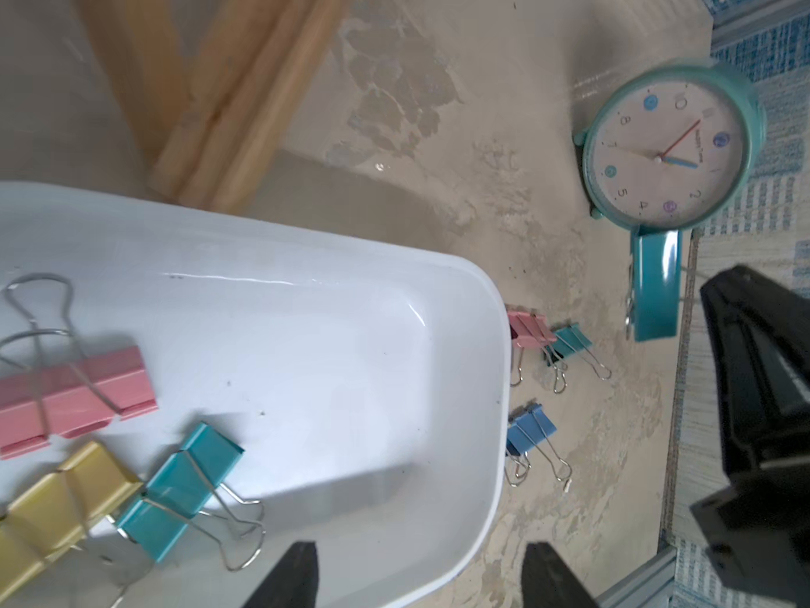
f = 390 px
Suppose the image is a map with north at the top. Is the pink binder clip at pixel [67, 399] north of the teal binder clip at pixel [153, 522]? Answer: yes
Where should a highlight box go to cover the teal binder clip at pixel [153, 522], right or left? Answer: left
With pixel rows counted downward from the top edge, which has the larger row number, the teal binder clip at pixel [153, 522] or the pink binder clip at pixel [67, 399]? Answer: the teal binder clip
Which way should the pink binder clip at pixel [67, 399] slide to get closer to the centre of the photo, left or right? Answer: right
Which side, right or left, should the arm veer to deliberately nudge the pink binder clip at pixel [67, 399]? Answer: left
